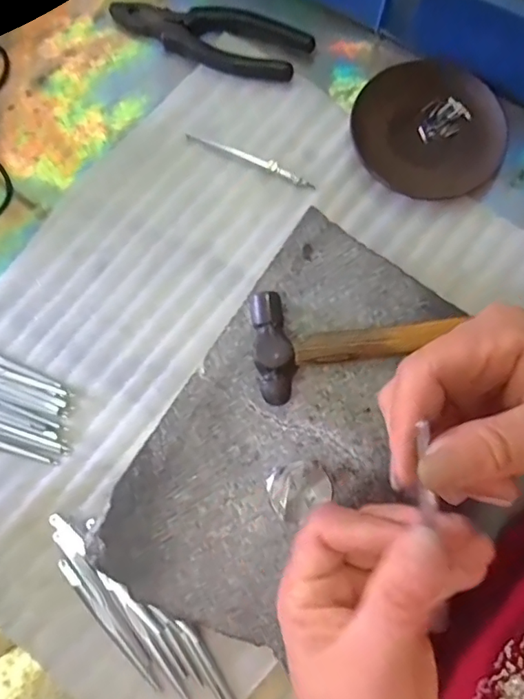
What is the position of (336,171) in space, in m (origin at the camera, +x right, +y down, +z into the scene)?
(0.058, -0.138, 0.375)

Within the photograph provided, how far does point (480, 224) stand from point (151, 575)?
0.334 m

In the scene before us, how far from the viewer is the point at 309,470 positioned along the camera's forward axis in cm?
26.5

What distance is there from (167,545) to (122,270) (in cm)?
19.7

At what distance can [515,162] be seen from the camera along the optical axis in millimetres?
382

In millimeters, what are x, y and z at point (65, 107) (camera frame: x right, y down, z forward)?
(-159, -196, 394)

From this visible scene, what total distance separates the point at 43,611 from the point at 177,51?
0.426 meters

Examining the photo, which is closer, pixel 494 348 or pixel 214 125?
pixel 494 348

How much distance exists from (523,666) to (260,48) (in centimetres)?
44.8

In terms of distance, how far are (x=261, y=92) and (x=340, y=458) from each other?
0.294m

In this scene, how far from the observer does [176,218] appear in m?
0.370

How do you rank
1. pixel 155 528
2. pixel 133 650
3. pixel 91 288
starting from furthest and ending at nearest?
pixel 91 288
pixel 133 650
pixel 155 528

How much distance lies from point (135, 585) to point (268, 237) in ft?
0.812

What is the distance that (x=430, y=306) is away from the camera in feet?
0.991

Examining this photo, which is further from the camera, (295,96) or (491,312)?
(295,96)

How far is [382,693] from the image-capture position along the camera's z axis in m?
0.185

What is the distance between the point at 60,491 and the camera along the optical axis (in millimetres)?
336

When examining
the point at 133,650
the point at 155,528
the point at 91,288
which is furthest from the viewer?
the point at 91,288

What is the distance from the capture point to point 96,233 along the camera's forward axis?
36.9 centimetres

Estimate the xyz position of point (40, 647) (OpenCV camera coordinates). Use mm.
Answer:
(-142, 191, 317)

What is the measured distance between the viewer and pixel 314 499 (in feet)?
0.852

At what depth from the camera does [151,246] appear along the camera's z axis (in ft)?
1.205

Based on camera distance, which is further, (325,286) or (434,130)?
(434,130)
